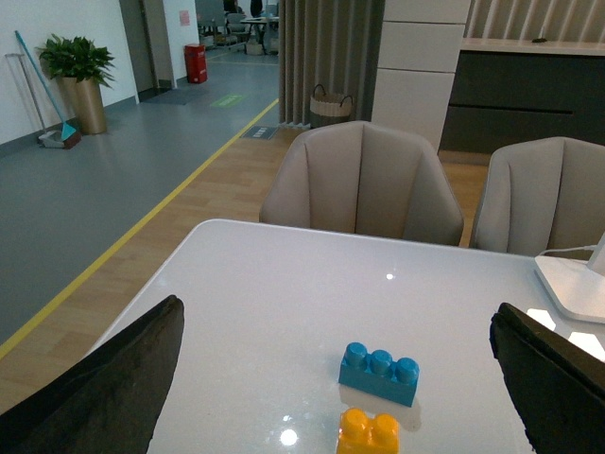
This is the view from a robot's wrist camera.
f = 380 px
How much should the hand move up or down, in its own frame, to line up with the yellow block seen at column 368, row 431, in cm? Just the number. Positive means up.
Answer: -29.7
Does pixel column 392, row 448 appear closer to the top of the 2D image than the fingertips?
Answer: no
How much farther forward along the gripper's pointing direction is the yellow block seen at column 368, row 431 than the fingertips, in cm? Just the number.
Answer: 15.1
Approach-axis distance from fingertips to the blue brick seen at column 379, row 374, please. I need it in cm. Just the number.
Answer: 22.7
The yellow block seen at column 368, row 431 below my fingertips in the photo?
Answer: yes
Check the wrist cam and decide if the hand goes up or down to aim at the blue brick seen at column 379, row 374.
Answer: down
